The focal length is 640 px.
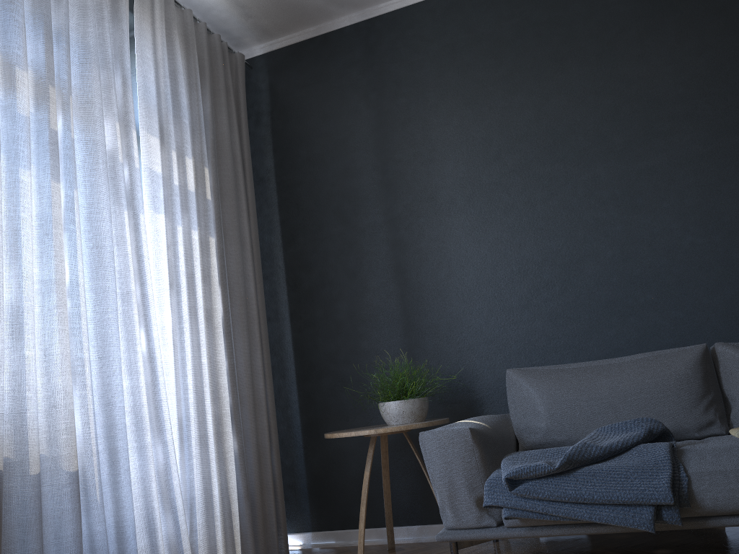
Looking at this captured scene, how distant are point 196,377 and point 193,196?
829mm

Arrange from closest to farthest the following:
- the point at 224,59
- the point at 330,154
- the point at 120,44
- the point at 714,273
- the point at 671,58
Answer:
the point at 120,44
the point at 714,273
the point at 671,58
the point at 224,59
the point at 330,154

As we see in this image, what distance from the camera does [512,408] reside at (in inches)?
115

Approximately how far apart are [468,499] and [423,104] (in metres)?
2.20

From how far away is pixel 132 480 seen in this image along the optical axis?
2256 mm

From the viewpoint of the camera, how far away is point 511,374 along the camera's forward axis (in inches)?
115

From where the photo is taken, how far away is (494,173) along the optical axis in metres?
3.40

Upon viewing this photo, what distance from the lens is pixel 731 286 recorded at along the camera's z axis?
295 cm

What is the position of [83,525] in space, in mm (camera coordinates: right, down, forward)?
(-915, 762, 2046)

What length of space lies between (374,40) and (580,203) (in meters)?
1.55

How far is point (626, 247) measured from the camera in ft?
10.3

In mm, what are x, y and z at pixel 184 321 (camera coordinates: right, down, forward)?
(-780, 144, 2695)

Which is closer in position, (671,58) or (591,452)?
(591,452)

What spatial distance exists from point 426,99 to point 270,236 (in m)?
1.20

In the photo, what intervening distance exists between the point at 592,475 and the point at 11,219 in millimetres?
2065

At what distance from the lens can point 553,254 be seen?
3240 mm

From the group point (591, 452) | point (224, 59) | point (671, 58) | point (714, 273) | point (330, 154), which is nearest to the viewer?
point (591, 452)

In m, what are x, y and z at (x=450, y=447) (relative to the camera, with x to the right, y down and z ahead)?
(0.30, 0.60, 2.39)

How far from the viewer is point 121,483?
217 cm

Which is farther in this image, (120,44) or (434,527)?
(434,527)

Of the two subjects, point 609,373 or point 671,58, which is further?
point 671,58

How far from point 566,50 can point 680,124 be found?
70 centimetres

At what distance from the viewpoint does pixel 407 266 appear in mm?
3498
